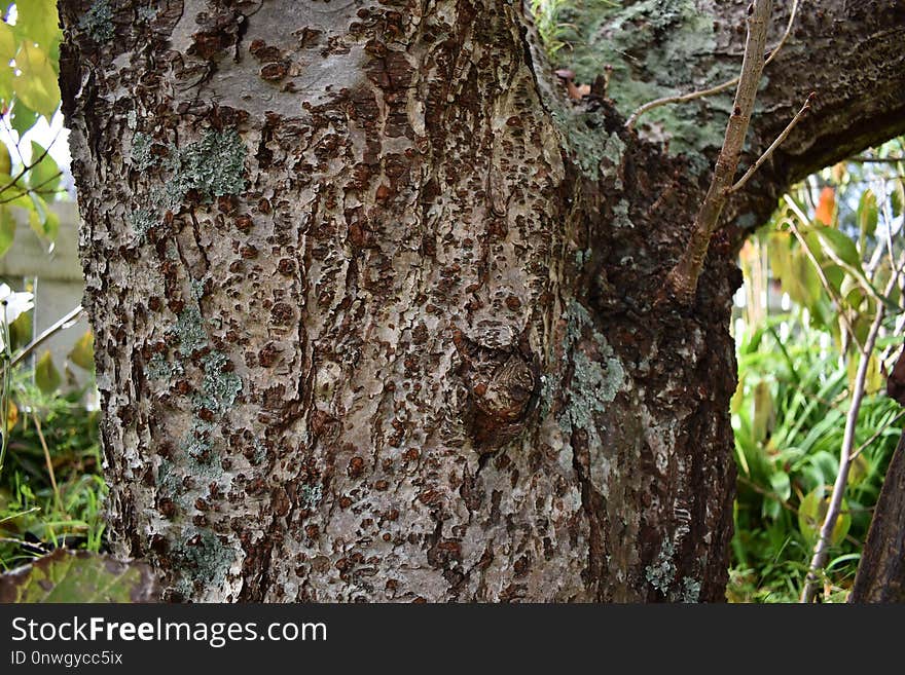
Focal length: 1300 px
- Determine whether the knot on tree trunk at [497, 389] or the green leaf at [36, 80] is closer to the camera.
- the knot on tree trunk
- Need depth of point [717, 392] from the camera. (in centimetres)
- about 91.5 centimetres
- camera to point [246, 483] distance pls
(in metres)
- about 0.809 metres
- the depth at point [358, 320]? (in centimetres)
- about 81.2 centimetres
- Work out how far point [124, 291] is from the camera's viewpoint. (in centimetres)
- about 82.6 centimetres
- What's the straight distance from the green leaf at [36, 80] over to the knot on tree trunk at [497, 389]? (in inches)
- about 18.8 inches
